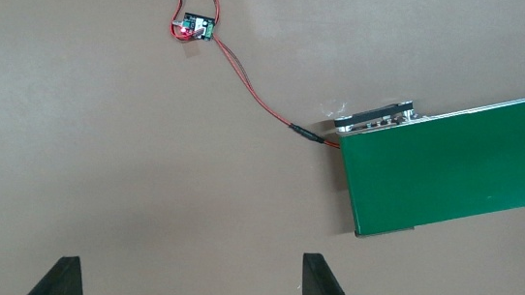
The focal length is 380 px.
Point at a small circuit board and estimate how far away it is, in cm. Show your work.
Pixel: (199, 25)
Opposite edges: (182, 23), (212, 30)
Size in pixels = √((212 - 182)² + (30 - 23)²) = 31 px
Physical size ≈ 4.9 cm
Depth = focal length × physical size / size in pixels = 380 × 4.9 / 31 = 60.1 cm
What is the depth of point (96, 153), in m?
0.632
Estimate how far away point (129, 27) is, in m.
0.606
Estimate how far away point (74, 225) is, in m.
0.647
